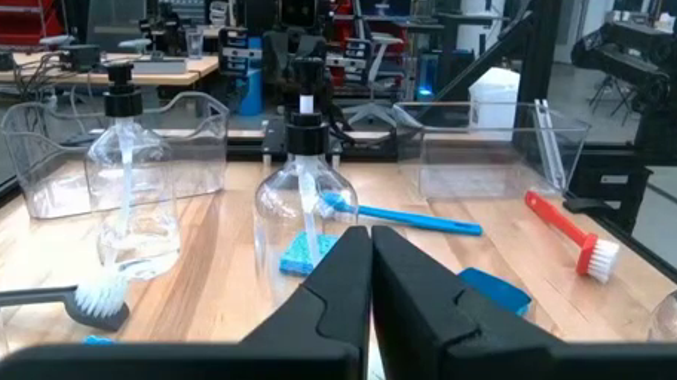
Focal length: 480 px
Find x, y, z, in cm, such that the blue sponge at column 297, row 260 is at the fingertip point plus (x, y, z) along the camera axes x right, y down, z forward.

(-3.1, 4.2, 20.5)

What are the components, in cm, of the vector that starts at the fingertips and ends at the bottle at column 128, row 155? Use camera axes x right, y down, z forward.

(-18.1, -3.0, 29.8)

